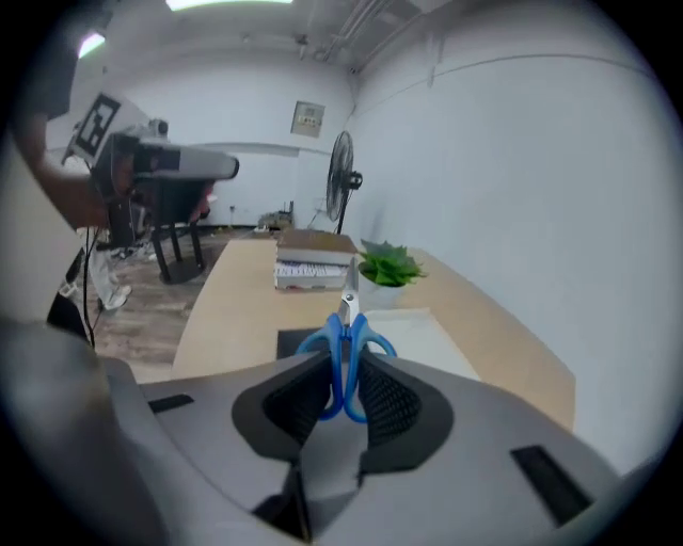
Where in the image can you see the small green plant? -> (387, 266)
